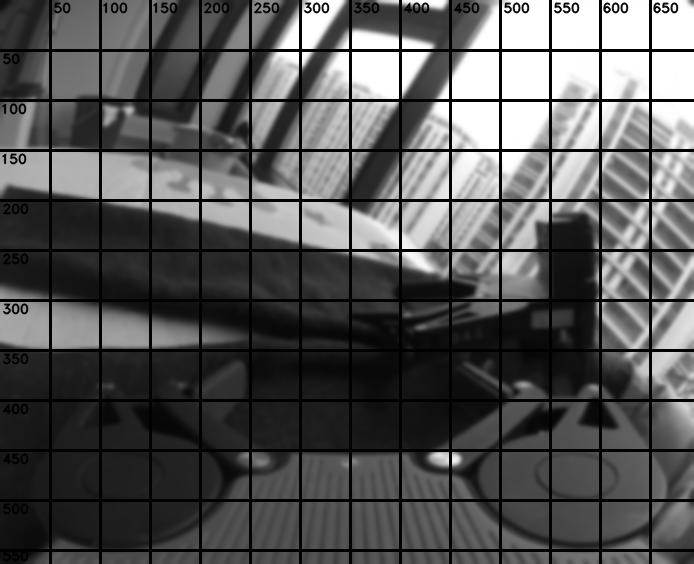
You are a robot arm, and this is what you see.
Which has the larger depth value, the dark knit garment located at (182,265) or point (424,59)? point (424,59)
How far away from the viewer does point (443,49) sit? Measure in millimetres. 862 millimetres
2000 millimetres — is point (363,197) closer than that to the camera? yes
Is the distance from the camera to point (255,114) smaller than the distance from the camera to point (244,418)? no
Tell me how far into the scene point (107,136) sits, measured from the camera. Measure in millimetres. 1145 millimetres
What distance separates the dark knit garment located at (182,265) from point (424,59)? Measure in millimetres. 1185 millimetres
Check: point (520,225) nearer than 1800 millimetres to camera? yes
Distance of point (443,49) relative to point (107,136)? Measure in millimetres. 1536 millimetres
